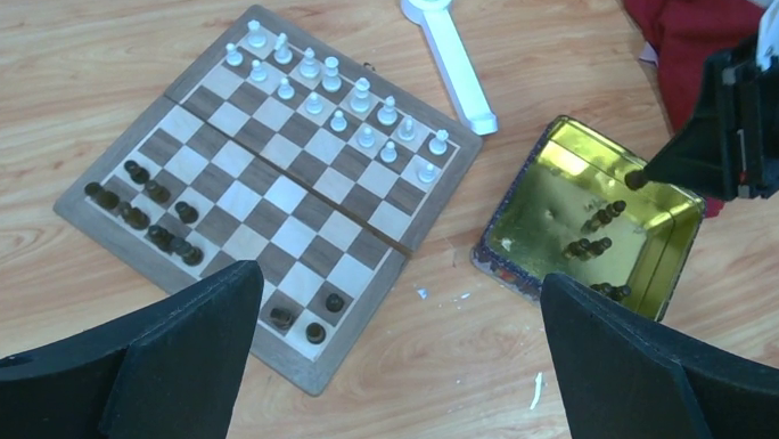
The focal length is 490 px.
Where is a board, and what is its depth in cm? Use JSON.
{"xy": [263, 183], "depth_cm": 45.7}
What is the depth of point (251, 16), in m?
0.520
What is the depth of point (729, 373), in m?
0.073
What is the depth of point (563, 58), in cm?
58.1
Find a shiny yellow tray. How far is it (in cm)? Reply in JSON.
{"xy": [502, 262], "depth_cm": 43.7}
